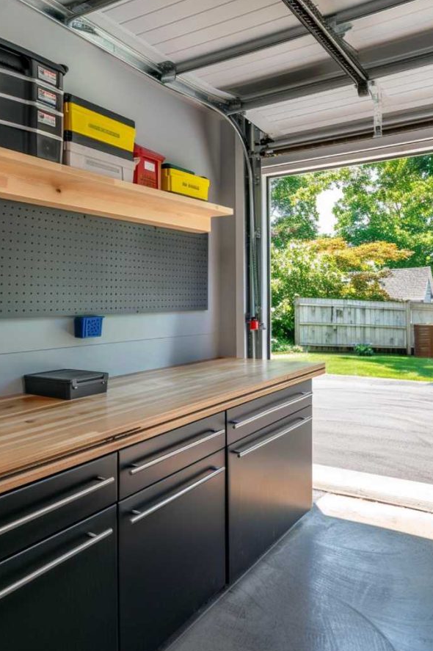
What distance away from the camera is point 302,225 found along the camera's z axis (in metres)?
3.35

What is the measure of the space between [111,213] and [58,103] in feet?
1.85

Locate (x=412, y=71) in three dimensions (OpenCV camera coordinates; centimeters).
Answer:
(93, -120, 228)

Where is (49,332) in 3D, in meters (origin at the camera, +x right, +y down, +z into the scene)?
(-0.71, 0.03, 2.09)

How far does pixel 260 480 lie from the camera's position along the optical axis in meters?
2.26

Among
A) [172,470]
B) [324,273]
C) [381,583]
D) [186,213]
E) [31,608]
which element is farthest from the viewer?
[324,273]

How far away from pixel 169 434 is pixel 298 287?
75.5 inches

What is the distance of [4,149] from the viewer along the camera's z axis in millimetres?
1509

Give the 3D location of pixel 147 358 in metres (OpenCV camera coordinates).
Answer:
(-0.37, 0.18, 2.63)

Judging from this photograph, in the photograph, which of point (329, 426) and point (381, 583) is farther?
point (329, 426)

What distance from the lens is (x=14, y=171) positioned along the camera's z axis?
1.71 metres

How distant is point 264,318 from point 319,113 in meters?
1.30

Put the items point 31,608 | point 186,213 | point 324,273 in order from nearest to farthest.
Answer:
1. point 31,608
2. point 186,213
3. point 324,273

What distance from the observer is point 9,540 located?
116 cm

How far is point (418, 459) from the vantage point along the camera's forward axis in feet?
10.3

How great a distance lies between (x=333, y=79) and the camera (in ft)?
7.91

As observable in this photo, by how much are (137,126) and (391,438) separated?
2.50 metres

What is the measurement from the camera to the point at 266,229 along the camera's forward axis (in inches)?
130

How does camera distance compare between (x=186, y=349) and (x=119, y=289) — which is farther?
(x=186, y=349)

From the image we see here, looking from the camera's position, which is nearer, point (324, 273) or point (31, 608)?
point (31, 608)

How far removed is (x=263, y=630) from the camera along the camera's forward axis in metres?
1.86

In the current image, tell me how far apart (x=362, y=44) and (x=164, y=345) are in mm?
1779

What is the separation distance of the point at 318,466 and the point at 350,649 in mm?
1667
